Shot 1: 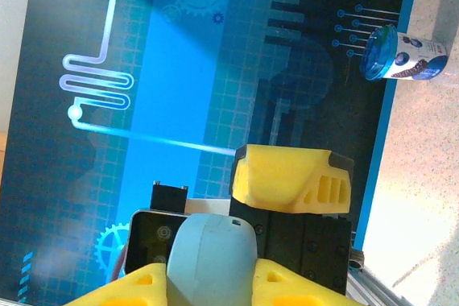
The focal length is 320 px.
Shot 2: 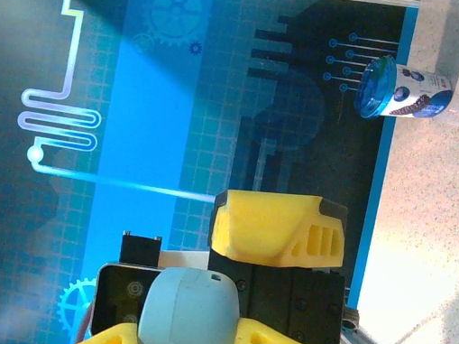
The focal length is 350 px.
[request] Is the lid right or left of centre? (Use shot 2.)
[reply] right
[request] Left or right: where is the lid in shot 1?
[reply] right
